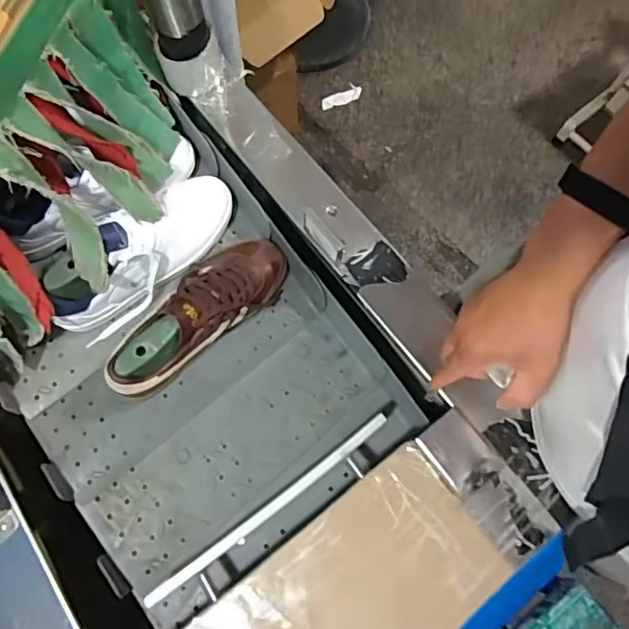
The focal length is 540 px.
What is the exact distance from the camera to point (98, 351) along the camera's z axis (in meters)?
0.684

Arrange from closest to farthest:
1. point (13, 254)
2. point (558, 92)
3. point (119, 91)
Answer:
point (13, 254), point (119, 91), point (558, 92)

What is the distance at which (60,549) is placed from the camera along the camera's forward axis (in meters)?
0.733

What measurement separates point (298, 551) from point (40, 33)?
0.598 metres

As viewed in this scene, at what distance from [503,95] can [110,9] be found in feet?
4.494

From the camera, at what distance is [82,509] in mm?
648

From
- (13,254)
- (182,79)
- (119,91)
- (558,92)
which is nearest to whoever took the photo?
(13,254)

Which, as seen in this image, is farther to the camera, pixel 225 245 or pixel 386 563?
pixel 225 245

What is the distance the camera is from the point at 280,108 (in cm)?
160.7

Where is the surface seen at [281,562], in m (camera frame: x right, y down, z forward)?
(-0.036, 0.254, 0.588)

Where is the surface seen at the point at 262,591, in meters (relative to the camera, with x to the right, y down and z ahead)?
(-0.055, 0.279, 0.582)

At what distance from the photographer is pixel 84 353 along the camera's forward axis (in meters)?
0.681

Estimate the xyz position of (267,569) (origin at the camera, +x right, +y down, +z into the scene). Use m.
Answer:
(-0.050, 0.260, 0.587)

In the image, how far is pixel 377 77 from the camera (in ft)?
5.362

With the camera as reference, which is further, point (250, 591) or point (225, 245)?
point (225, 245)

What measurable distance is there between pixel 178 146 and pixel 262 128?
11.8 centimetres

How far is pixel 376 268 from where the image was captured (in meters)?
0.666

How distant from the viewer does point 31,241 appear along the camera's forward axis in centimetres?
64.7

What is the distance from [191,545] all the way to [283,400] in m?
0.199

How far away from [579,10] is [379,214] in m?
1.024

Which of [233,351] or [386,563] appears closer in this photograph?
[386,563]

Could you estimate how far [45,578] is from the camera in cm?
59.0

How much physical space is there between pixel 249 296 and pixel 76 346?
23.5cm
